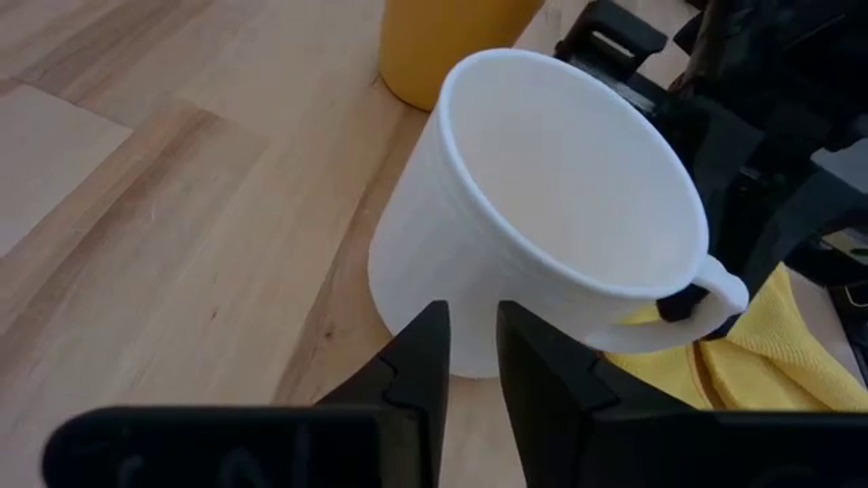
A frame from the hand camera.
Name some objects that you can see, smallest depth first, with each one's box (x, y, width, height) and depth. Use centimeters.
1. yellow cup: [380, 0, 164, 110]; 21.6 cm
2. yellow cloth: [606, 266, 262, 145]; 22.6 cm

